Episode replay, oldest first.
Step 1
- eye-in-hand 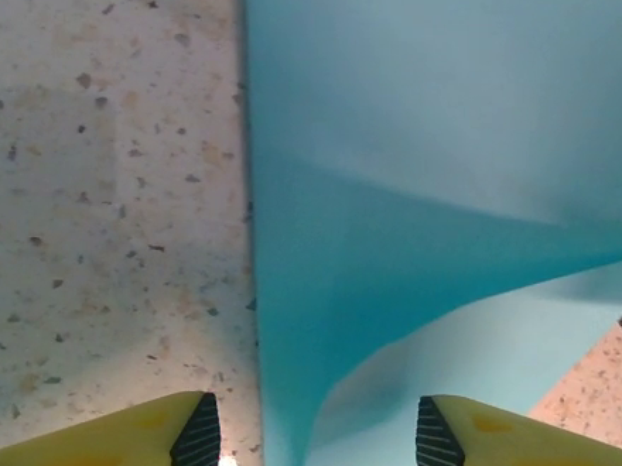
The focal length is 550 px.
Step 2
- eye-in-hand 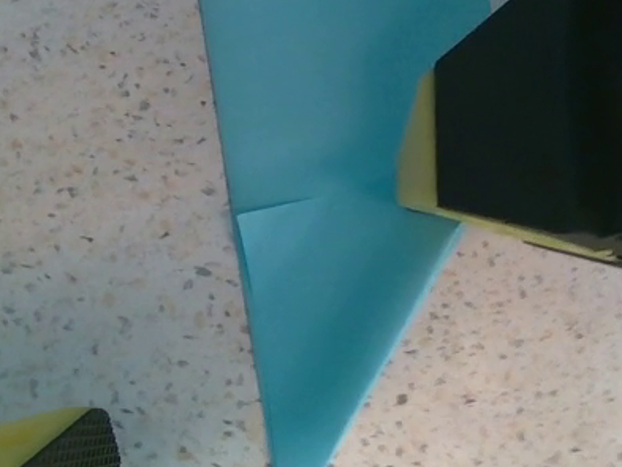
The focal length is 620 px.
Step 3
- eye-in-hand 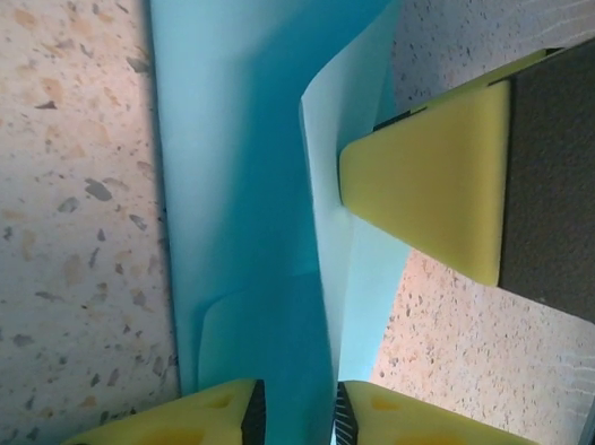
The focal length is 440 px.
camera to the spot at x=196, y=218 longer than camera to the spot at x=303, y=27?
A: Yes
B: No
B
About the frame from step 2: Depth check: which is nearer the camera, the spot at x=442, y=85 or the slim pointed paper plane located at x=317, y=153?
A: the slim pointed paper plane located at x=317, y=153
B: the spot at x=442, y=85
B
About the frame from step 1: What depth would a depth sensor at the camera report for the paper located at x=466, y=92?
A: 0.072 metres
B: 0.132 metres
B
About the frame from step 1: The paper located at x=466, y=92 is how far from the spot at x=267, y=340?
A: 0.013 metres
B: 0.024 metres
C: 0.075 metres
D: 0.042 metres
C
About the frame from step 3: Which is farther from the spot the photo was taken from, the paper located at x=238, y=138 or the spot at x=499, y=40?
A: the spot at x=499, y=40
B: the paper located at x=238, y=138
A
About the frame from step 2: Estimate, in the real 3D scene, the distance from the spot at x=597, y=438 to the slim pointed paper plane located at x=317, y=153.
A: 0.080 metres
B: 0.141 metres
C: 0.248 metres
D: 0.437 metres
B
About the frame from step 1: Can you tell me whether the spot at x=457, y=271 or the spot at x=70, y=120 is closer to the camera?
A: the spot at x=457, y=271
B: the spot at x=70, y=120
B
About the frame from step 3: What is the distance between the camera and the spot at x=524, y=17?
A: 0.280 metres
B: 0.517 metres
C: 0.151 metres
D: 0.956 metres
A
